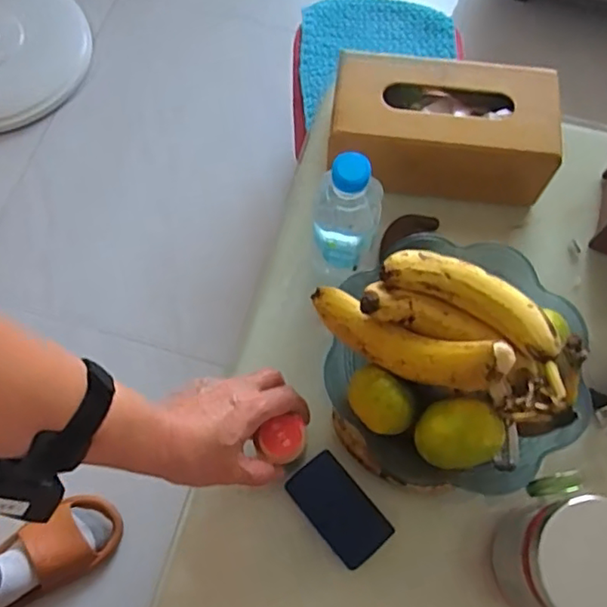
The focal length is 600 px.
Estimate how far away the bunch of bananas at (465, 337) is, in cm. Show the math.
Edge pixels: (315, 290), (577, 393)
Actual size ≈ 21.9 cm
Size in pixels = √((577 - 315)² + (393 - 290)²) = 282 px
Distance = focal length × actual size / size in pixels = 600 × 21.9 / 282 = 46.6 cm
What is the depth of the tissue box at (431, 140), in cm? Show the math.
Edge pixels: (330, 118), (562, 140)
Actual size ≈ 24.2 cm
Size in pixels = √((562 - 330)² + (140 - 118)²) = 233 px
Distance = focal length × actual size / size in pixels = 600 × 24.2 / 233 = 62.3 cm
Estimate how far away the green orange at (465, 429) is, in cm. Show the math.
Edge pixels: (414, 433), (506, 433)
Actual size ≈ 7.3 cm
Size in pixels = 506 - 414 = 92 px
Distance = focal length × actual size / size in pixels = 600 × 7.3 / 92 = 47.6 cm
